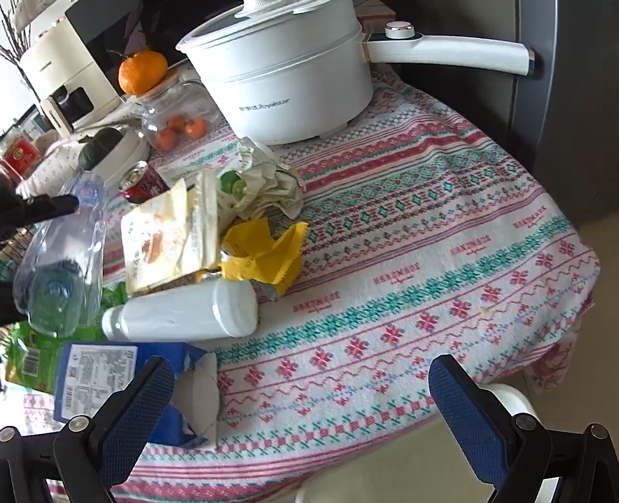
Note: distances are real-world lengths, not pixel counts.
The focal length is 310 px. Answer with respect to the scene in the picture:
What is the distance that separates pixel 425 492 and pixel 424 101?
1.544ft

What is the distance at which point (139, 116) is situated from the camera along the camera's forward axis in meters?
0.466

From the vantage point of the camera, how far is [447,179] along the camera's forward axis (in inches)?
10.95

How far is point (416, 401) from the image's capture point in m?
0.184

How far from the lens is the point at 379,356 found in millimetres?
211

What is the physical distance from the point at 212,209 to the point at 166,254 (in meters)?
0.058

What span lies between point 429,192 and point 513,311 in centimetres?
14.2

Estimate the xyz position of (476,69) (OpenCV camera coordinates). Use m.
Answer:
(0.271, -0.300, 0.380)

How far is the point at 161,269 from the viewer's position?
249mm

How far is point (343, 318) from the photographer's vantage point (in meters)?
0.237

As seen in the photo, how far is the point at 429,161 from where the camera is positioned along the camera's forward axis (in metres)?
0.302

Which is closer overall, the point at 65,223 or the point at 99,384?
the point at 65,223

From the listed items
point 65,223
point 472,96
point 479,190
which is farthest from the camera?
point 472,96

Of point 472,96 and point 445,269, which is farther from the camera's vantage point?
point 472,96

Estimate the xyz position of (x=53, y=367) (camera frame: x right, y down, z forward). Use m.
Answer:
(-0.288, 0.125, 0.236)

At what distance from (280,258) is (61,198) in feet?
0.573

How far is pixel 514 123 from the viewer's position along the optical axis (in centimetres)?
34.9

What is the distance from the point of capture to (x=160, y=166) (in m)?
0.468

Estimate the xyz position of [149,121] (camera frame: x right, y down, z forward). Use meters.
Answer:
(-0.268, -0.224, 0.434)

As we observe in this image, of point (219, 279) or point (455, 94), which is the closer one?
point (219, 279)

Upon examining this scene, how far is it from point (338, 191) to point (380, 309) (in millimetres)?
138

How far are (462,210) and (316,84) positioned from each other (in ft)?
0.668

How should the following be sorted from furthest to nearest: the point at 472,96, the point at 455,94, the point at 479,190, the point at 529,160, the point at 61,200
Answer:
the point at 455,94
the point at 472,96
the point at 529,160
the point at 479,190
the point at 61,200
